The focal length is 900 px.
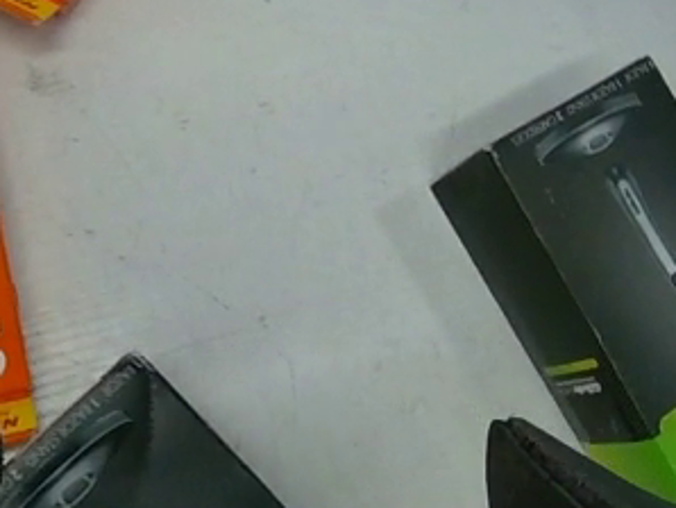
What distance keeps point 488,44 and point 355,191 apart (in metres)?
0.106

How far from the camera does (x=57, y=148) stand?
36.6 centimetres

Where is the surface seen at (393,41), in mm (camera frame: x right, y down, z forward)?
(25, -98, 429)

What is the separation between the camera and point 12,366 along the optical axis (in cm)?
31.7

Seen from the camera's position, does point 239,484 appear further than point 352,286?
No

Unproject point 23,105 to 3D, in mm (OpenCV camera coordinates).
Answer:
(-130, -61, 366)

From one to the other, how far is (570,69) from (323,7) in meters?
0.129

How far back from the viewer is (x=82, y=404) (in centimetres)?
29.4

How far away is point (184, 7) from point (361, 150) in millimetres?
100

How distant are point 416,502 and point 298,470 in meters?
0.055

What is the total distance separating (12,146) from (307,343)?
0.147m

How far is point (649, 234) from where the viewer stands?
15.09 inches

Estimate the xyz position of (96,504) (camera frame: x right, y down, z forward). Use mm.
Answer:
(-81, 84, 289)

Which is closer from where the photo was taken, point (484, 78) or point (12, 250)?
point (12, 250)

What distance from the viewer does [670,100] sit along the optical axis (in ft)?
1.320

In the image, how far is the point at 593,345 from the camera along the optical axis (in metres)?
0.368

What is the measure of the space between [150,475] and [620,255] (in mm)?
210

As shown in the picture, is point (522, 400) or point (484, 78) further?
point (484, 78)

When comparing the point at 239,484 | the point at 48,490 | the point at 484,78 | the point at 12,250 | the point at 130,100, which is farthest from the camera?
the point at 484,78

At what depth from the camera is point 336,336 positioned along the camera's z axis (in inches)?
15.22

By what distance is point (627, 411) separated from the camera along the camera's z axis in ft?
1.209

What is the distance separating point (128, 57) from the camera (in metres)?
0.385

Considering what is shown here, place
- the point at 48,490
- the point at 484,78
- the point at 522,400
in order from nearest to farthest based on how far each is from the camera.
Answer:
the point at 48,490, the point at 522,400, the point at 484,78
